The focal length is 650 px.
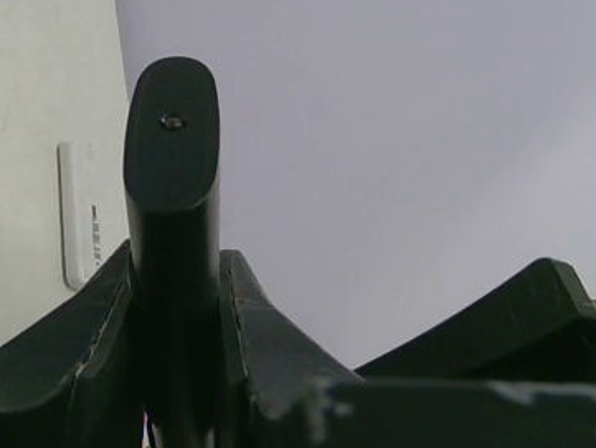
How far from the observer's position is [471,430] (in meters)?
0.034

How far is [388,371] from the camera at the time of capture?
211 mm

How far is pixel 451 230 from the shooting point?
0.858 metres

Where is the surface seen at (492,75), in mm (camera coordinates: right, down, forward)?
(248, -193, 868)

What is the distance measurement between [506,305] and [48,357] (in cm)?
15.0

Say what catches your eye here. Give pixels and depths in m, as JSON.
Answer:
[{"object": "black remote control", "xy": [172, 152], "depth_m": 0.091}]

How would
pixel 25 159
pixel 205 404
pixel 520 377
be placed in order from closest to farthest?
1. pixel 205 404
2. pixel 520 377
3. pixel 25 159

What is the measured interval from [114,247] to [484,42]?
54.3 cm

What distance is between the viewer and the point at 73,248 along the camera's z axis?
20.95 inches

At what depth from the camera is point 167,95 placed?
9.9cm

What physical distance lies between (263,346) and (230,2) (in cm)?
86.1

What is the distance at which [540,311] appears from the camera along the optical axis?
0.632 ft

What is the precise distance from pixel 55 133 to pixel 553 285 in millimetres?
476

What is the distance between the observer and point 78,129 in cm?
62.3

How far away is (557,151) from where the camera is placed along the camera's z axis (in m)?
0.862

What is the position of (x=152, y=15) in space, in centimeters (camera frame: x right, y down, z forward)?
(-20.4, -29.3, 88.2)

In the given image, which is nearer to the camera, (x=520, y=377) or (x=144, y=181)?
(x=144, y=181)

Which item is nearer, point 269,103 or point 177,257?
point 177,257
